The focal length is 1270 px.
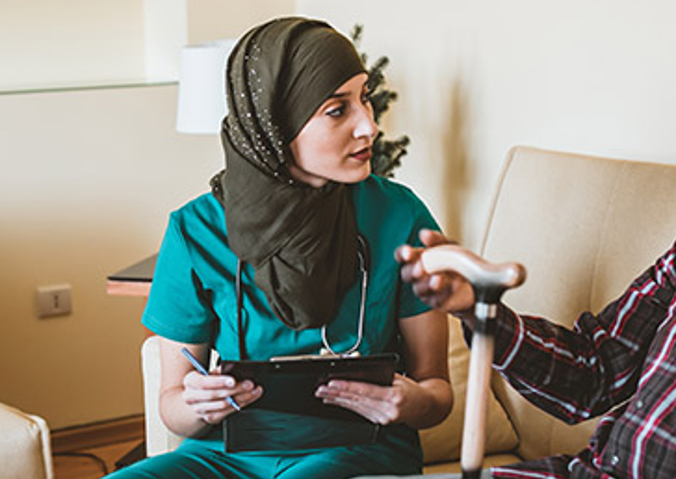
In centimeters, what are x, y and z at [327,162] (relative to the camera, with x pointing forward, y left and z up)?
(203, 2, 12)

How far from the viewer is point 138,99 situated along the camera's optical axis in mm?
3741

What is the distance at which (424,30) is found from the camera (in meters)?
3.30

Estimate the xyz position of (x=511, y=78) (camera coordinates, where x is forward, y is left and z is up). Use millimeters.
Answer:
(2998, -409, 378)

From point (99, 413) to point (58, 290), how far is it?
0.42 m

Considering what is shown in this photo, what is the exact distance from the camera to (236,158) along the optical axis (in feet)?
6.84

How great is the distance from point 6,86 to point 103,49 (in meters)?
0.33

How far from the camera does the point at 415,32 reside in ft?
11.0

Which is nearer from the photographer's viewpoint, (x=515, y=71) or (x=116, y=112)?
(x=515, y=71)

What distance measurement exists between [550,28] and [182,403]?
1.30m

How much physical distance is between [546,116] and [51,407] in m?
1.76

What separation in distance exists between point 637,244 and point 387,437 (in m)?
0.56

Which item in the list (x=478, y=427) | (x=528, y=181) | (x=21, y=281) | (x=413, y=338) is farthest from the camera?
(x=21, y=281)

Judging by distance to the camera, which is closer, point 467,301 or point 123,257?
point 467,301

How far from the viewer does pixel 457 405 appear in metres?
2.41

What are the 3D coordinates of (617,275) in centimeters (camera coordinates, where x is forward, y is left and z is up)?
(224, -49, -6)

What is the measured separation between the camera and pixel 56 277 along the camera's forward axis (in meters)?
3.70

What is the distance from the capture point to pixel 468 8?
3119 millimetres

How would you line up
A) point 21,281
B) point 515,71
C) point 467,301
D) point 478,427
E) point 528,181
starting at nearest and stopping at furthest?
point 478,427, point 467,301, point 528,181, point 515,71, point 21,281

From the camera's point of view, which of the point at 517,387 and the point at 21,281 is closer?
the point at 517,387

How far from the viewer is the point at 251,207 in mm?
2049

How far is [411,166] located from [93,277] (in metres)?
1.01

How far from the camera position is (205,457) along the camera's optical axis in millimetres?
2104
